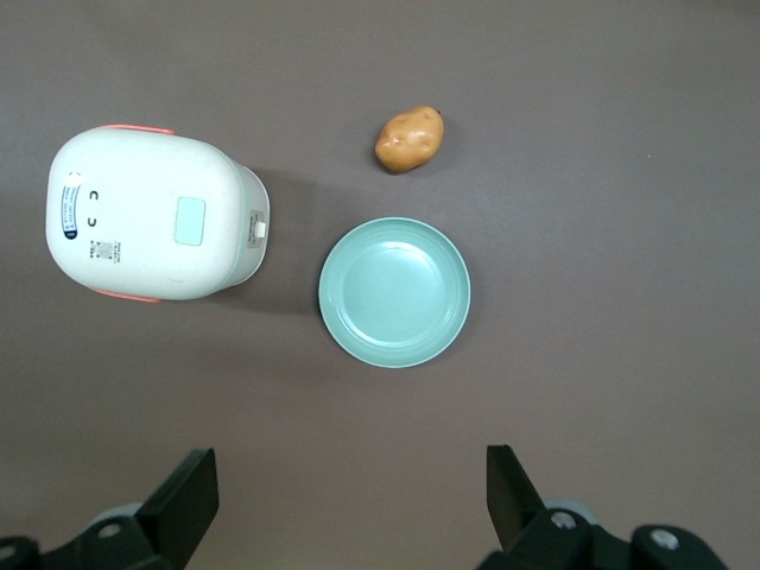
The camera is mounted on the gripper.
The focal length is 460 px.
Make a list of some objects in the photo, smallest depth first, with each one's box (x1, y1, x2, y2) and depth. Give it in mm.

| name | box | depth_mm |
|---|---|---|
| white rice cooker | [46, 125, 270, 302] | 432 |
| brown potato | [375, 106, 444, 173] | 552 |
| turquoise plate | [319, 217, 470, 368] | 617 |

